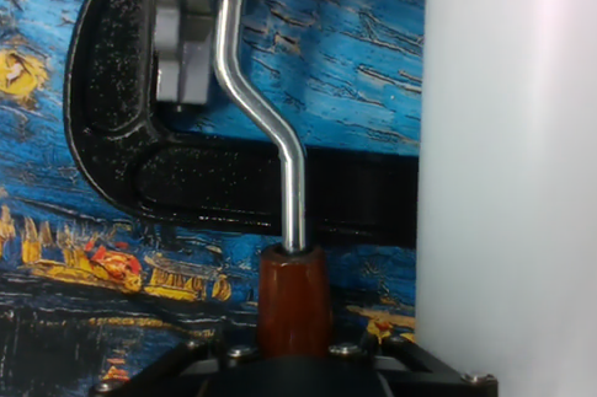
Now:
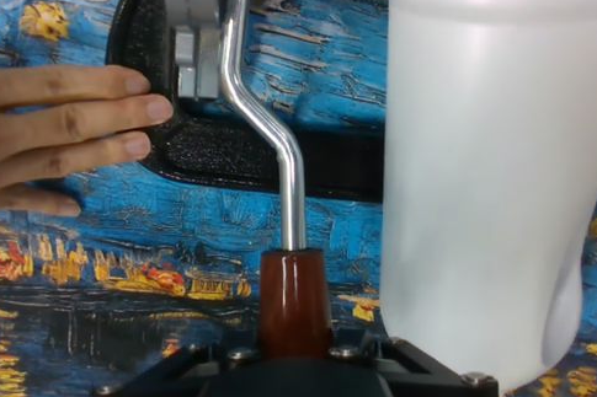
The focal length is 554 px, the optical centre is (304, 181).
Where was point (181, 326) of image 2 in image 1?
[131, 339]
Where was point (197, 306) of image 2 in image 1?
[156, 309]
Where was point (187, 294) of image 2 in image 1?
[144, 288]
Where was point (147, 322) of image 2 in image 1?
[84, 330]
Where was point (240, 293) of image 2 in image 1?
[216, 294]
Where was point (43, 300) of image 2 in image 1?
out of view
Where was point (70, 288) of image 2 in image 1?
out of view
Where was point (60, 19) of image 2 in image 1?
out of view
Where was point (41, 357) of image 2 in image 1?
out of view
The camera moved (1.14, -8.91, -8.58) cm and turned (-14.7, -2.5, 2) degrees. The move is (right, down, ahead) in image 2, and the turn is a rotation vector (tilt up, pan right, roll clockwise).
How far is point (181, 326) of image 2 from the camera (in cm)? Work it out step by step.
In image 1: (131, 339)
Lens distortion: small
Without the rotation = (131, 339) rotated by (14.7, 2.5, -2) degrees = (166, 197)
Disparity in y = 197 - 326 = -129 px
Pixels from centre = 197 - 181 = 16 px
Depth = (focal length * move down - pixels from centre * move ahead) / disparity = (554 * (-8.91) - 16 * (-8.58)) / (-129) = (-4936.14 - (-137.28)) / (-129) = -4798.86 / (-129) = 37.2 cm
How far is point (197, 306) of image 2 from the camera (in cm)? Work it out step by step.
In image 1: (156, 309)
Lens distortion: small
Without the rotation = (156, 309) rotated by (14.7, 2.5, -2) degrees = (187, 169)
Disparity in y = 169 - 306 = -137 px
Pixels from centre = 169 - 181 = -12 px
Depth = (focal length * move down - pixels from centre * move ahead) / disparity = (554 * (-8.91) - (-12) * (-8.58)) / (-137) = (-4936.14 - 102.96) / (-137) = -5039.1 / (-137) = 36.8 cm
